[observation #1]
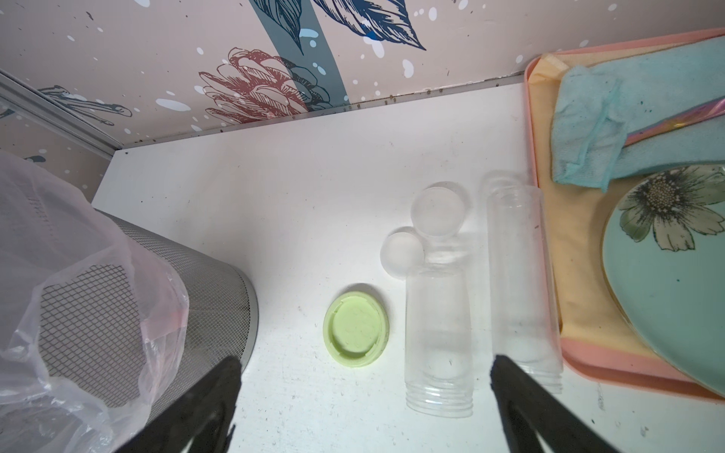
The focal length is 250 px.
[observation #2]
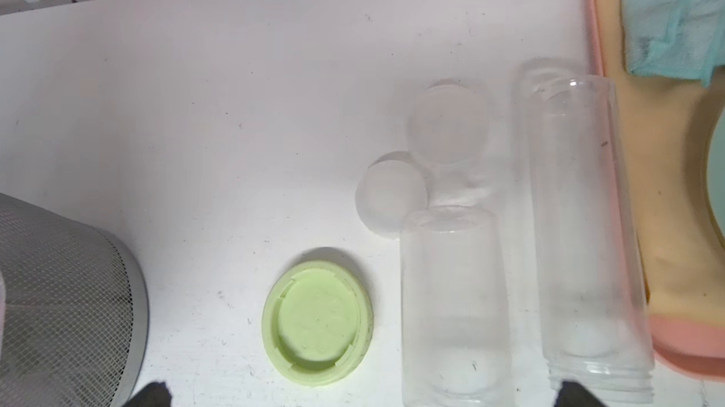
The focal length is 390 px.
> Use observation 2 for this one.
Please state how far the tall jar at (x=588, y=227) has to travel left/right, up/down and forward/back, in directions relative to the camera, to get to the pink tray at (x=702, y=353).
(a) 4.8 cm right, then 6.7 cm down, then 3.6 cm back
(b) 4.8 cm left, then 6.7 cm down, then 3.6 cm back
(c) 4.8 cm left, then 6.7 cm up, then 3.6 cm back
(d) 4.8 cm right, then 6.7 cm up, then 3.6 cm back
(a) 4.8 cm right, then 6.7 cm down, then 3.6 cm back
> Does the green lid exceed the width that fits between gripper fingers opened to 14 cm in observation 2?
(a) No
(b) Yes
(a) No
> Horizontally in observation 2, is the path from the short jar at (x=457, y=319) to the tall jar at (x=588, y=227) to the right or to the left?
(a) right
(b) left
(a) right
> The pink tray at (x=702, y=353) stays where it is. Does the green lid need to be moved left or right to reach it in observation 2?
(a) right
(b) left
(a) right
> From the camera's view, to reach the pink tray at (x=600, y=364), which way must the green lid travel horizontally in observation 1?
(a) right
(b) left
(a) right
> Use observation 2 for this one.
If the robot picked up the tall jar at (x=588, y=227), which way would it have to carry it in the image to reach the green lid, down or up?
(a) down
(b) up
(a) down
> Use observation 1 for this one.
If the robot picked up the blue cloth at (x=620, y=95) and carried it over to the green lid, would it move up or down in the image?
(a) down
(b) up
(a) down
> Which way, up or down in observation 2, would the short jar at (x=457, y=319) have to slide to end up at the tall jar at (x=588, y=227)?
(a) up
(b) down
(a) up
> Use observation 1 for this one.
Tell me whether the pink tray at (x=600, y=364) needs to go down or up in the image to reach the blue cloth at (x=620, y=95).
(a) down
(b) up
(b) up
